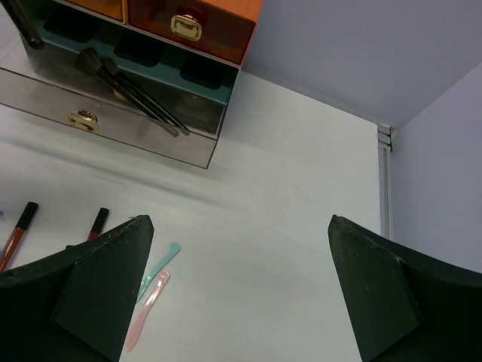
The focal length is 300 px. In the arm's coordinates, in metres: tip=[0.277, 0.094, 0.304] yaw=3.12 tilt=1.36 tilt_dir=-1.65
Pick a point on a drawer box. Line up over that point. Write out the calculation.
Drawer box: pixel (188, 30)
Spot straight below the gripper: (181, 296)
Gap right in the image ≈ -0.036 m (measured in the arm's xy plane; from this camera angle, the point appears right of the landing spot)
Gap up in the image ≈ 0.287 m
Image right, in the arm's axes = (cos(yaw), sin(yaw)) = (cos(3.12), sin(3.12)) = (-1.000, 0.022)
Image up, in the arm's axes = (-sin(yaw), cos(yaw)) = (-0.022, -1.000)
Move = gap right · image right + gap up · image up = -0.036 · (-1.000, 0.022) + 0.287 · (-0.022, -1.000) = (0.030, -0.288) m
Target = tip + move = (0.277, 0.094) + (0.030, -0.288) = (0.307, -0.194) m
Distance to move = √(0.030² + (-0.288)²) = 0.290 m
Lined up already (within 0.02 m)? 0.290 ≥ 0.02, so no
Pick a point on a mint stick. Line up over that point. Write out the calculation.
Mint stick: pixel (162, 260)
Spot straight below the gripper: (181, 296)
Gap right in the image ≈ -0.031 m
Gap up in the image ≈ 0.047 m
Image right, in the arm's axes = (cos(yaw), sin(yaw)) = (cos(3.12), sin(3.12)) = (-1.000, 0.022)
Image up, in the arm's axes = (-sin(yaw), cos(yaw)) = (-0.022, -1.000)
Move = gap right · image right + gap up · image up = -0.031 · (-1.000, 0.022) + 0.047 · (-0.022, -1.000) = (0.030, -0.048) m
Target = tip + move = (0.277, 0.094) + (0.030, -0.048) = (0.307, 0.046) m
Distance to move = √(0.030² + (-0.048)²) = 0.057 m
Lined up already (within 0.02 m)? 0.057 ≥ 0.02, so no
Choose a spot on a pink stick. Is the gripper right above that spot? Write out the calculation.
Pink stick: pixel (149, 302)
Spot straight below the gripper: (181, 296)
Gap right in the image ≈ -0.041 m
Gap up in the image ≈ -0.009 m
Image right, in the arm's axes = (cos(yaw), sin(yaw)) = (cos(3.12), sin(3.12)) = (-1.000, 0.022)
Image up, in the arm's axes = (-sin(yaw), cos(yaw)) = (-0.022, -1.000)
Move = gap right · image right + gap up · image up = -0.041 · (-1.000, 0.022) + (-0.009) · (-0.022, -1.000) = (0.041, 0.008) m
Target = tip + move = (0.277, 0.094) + (0.041, 0.008) = (0.318, 0.102) m
Distance to move = √(0.041² + 0.008²) = 0.042 m
Lined up (within 0.02 m)? 0.042 ≥ 0.02, so no
